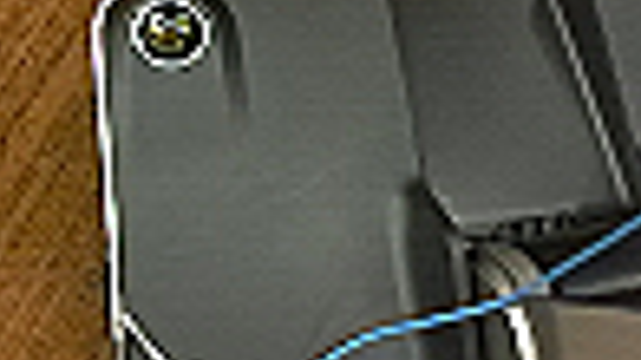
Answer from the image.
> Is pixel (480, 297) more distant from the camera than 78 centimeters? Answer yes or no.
no
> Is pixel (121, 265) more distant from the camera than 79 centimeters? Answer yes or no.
no
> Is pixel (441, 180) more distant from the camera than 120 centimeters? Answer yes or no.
no
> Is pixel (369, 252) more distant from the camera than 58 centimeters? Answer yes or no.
no
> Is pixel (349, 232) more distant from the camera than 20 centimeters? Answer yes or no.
yes
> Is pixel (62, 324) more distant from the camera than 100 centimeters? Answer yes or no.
no
